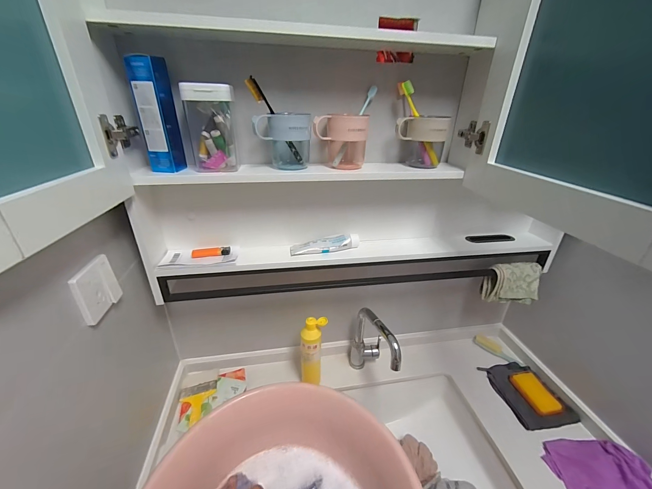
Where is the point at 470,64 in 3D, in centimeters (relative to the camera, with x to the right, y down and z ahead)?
(30.3, -37.9, 58.7)

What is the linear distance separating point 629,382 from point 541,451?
0.245 m

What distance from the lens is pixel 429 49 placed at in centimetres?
56.2

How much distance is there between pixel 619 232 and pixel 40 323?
2.376ft

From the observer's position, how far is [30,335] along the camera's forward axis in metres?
0.347

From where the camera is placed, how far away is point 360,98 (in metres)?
0.605

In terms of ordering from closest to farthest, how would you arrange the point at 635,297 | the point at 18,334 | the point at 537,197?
1. the point at 18,334
2. the point at 537,197
3. the point at 635,297

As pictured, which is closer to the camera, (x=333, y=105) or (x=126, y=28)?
(x=126, y=28)

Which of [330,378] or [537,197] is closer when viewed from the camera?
[537,197]

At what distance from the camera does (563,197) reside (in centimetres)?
39.7

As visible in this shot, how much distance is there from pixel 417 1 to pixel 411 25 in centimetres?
4.1

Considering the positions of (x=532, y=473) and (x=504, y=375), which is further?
(x=504, y=375)

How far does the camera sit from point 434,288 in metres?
0.999

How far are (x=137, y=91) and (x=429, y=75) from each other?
0.561m

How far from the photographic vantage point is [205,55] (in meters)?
0.537

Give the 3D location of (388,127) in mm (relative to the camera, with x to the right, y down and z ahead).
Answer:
(142, -264, 631)

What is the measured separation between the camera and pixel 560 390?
75.4 centimetres

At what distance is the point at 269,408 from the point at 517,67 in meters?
0.763

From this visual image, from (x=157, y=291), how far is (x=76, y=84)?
0.387m

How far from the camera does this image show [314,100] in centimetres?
62.4

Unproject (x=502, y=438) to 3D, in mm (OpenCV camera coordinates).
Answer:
(425, 465, 671)

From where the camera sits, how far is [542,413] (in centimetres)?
70.7

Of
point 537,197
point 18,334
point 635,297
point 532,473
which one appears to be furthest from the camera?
point 532,473
